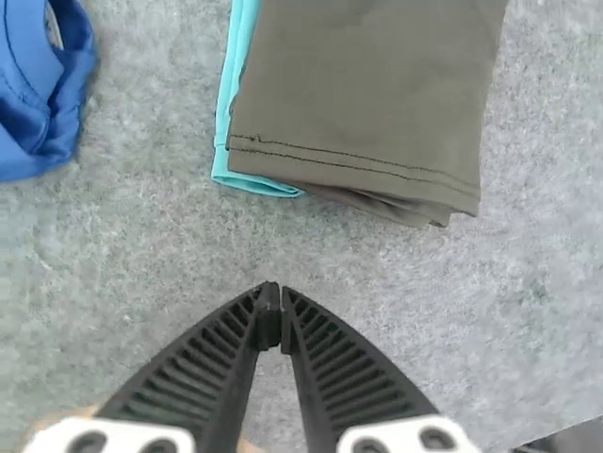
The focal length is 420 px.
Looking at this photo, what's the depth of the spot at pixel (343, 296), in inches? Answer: 10.6 in.
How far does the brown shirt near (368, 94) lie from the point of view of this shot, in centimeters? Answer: 23.7 cm.
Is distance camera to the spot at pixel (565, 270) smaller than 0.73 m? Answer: Yes.
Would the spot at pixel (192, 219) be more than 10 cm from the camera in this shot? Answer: Yes.
